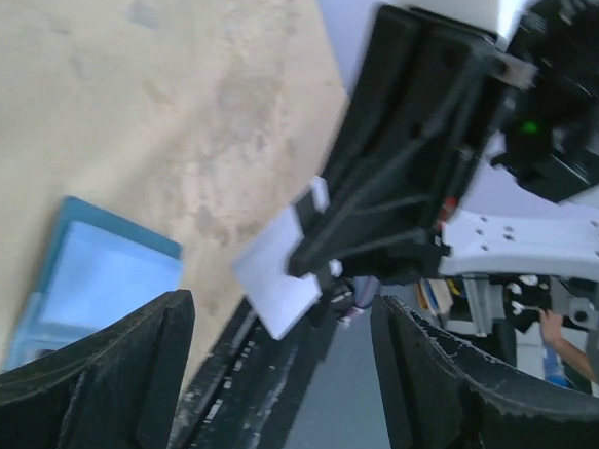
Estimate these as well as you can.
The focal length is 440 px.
Range to the surface at x=324, y=377?
Answer:
530 mm
What's the depth of the green light seen at x=530, y=126 in this frame?
Answer:
281 mm
which one is more distant the surface at x=437, y=301 or the surface at x=454, y=273
Answer:
the surface at x=437, y=301
For this image, determine the depth of the surface at x=165, y=367.
Answer:
120 mm
how far is the surface at x=165, y=367 from the green light seen at x=530, y=126 in real life
Answer:
265 mm
what is distance of the surface at x=511, y=234 to the camera
Answer:
465 mm
